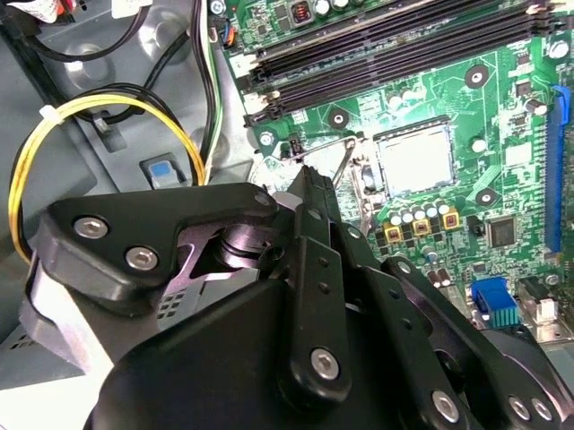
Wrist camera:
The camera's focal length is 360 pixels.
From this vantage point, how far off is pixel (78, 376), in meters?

Approximately 0.106 m.

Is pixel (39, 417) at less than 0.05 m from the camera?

no

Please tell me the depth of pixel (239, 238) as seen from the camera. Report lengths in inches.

Pixel (239, 238) sits about 4.4 in away.

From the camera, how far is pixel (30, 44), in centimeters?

Roughly 14.0 cm from the viewpoint.

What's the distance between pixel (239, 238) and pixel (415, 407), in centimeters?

6.7 cm or so.

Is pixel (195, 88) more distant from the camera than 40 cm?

no

